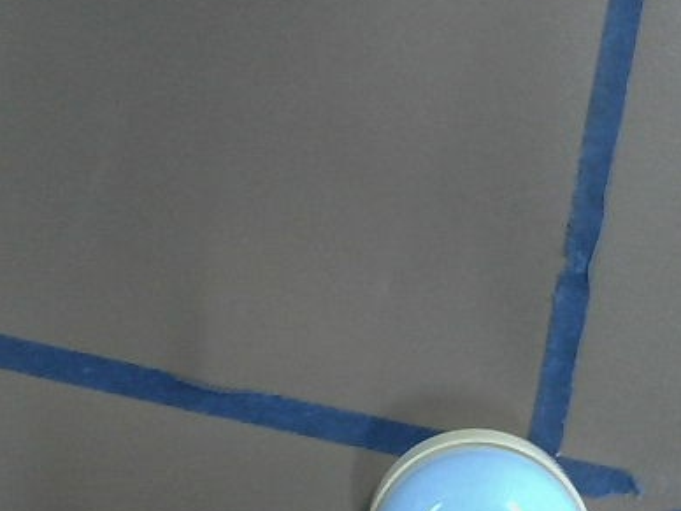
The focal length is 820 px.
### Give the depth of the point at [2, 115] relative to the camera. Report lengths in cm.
That's 25.5cm.

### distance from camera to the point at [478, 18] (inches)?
Depth: 9.4in.

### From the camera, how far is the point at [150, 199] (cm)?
It's roughly 24.9cm from the lens.

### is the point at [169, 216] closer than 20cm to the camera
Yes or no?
No.

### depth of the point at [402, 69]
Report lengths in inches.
Somewhere near 9.5in.

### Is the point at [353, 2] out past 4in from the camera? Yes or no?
Yes.

